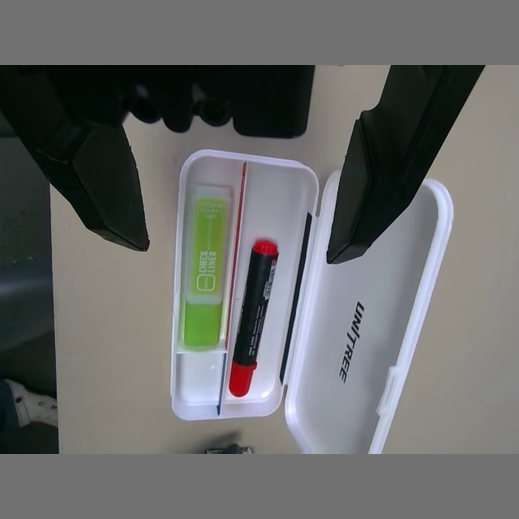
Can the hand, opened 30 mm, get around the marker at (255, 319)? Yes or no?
Yes
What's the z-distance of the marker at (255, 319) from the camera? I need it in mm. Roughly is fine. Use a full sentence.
Measured from the camera, the marker at (255, 319) is 226 mm away.
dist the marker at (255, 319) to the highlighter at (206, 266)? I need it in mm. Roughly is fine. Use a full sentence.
Measured in 3D, the distance from the marker at (255, 319) to the highlighter at (206, 266) is 52 mm.
